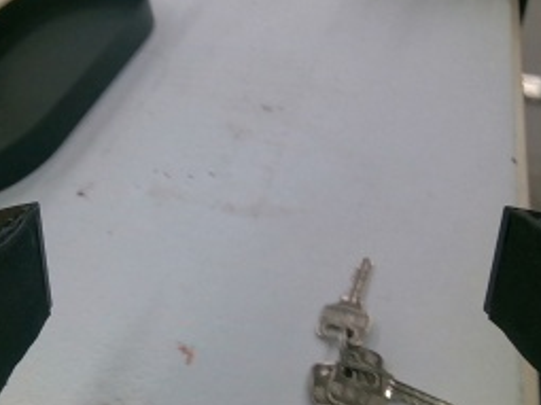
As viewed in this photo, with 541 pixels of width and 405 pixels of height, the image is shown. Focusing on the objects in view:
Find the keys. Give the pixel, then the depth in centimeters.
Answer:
(359, 374), 20.6 centimeters

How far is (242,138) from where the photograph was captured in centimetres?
32.7

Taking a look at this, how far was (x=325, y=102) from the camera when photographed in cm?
35.0

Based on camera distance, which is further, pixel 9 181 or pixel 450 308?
pixel 9 181

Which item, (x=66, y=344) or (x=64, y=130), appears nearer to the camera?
(x=66, y=344)

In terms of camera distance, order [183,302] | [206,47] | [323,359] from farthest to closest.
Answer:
[206,47] > [183,302] > [323,359]

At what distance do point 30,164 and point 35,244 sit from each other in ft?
0.852

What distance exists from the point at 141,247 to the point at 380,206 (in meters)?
0.144

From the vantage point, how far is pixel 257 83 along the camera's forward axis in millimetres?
371

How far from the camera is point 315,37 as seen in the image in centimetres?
41.4

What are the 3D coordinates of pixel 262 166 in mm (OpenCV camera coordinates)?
(-6, -24, 308)

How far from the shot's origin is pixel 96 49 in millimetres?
417

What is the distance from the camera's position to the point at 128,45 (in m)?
0.389

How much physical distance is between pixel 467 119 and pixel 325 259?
0.509ft

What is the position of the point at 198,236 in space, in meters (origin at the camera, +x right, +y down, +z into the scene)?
(-0.043, 0.020, 0.271)

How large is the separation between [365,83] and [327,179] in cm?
10.8

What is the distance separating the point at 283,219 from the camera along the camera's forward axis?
278 millimetres

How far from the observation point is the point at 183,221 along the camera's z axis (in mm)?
279
